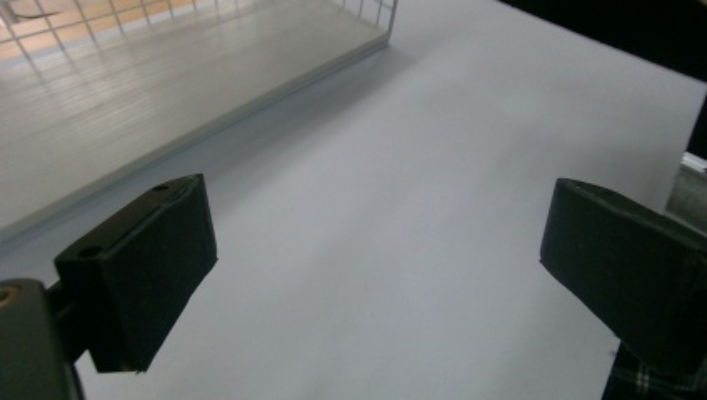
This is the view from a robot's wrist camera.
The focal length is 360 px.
Query: Give me the depth of the point at (512, 215). I need it in m. Digits only.
Result: 0.274
Query: Looking at this photo, what's the depth of the point at (442, 39)? I need it in m. Digits only.
Result: 0.427
Query: From where the camera stands, is the point at (644, 162) or the point at (267, 192) closer?
Result: point at (267, 192)
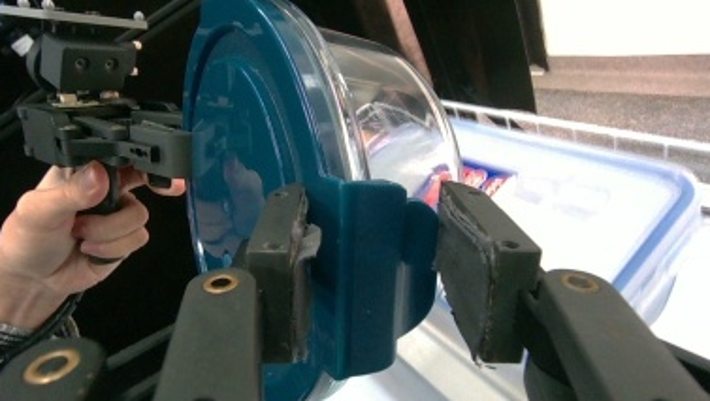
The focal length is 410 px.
Query: Give me the depth of the point at (498, 74). I need it in m. Digits only.
Result: 1.511
Query: Looking at this photo, what's the depth of the point at (590, 160)? I need it in m. Digits only.
Result: 0.220
Query: From where the camera stands, is the point at (206, 319) or the point at (324, 211) closer?
Result: point at (206, 319)
